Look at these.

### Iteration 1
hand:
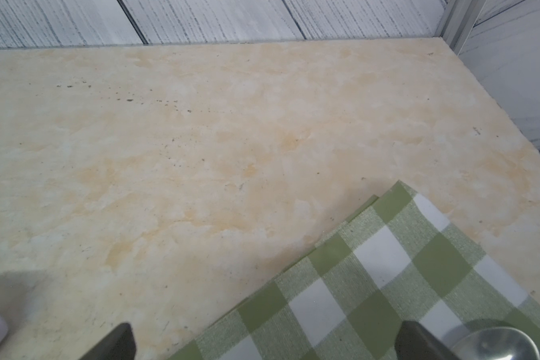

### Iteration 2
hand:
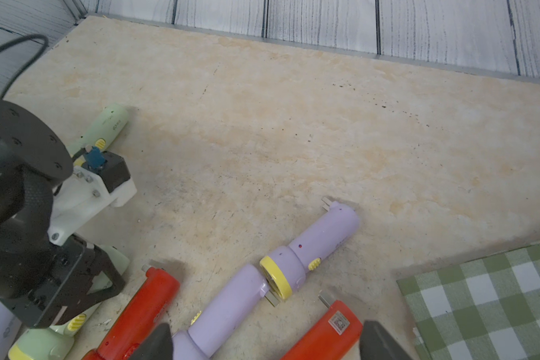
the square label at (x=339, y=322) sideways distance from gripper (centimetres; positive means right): +6.4
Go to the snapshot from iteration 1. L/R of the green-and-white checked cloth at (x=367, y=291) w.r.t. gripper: right
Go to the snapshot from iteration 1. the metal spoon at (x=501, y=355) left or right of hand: right
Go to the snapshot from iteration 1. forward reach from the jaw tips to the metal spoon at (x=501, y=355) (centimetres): 1.5
